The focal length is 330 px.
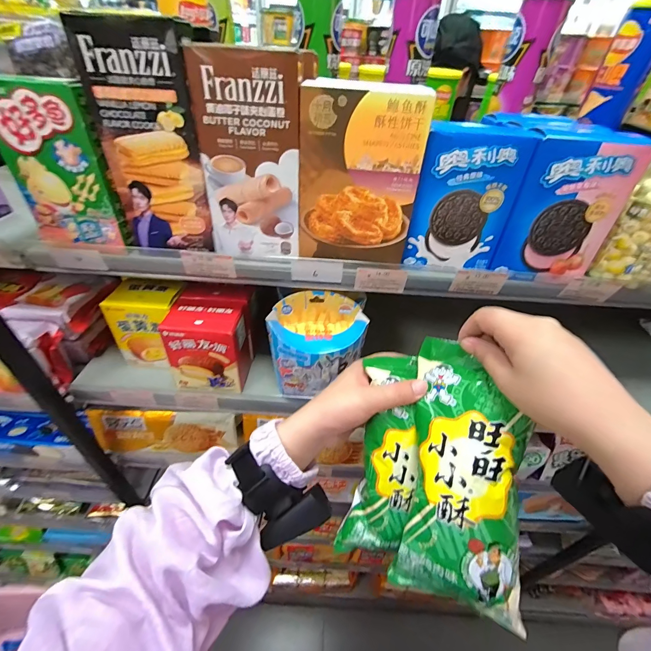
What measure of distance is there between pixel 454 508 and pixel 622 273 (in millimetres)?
310

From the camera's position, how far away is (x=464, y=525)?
0.244m

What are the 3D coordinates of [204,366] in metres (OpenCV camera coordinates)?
(-0.148, 0.051, 0.408)

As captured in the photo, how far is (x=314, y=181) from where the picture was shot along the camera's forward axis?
0.311m

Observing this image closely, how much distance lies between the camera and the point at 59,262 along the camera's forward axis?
36.1 cm

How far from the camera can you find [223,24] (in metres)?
0.525

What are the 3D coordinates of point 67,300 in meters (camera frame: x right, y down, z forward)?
(-0.346, -0.034, 0.444)

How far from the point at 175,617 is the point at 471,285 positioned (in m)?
0.398

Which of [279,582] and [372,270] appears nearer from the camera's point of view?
[372,270]

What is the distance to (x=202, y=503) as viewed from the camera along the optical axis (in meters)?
0.257

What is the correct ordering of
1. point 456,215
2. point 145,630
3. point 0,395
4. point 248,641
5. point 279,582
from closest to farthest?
point 145,630 → point 456,215 → point 0,395 → point 279,582 → point 248,641

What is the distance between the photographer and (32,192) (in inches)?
12.96

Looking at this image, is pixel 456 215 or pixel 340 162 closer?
pixel 340 162

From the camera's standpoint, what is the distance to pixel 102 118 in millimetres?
286

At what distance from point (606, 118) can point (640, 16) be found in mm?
124

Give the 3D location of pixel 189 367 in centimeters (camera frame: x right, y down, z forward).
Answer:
(-17.0, 5.3, 41.3)

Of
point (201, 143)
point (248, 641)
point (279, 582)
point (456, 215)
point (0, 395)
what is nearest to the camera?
point (201, 143)

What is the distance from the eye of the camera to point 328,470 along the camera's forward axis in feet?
1.794

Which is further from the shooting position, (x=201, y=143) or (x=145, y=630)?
(x=201, y=143)

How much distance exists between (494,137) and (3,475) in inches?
38.90

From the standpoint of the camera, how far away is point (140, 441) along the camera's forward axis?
20.91 inches

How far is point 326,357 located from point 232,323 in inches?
4.61

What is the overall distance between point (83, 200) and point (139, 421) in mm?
326
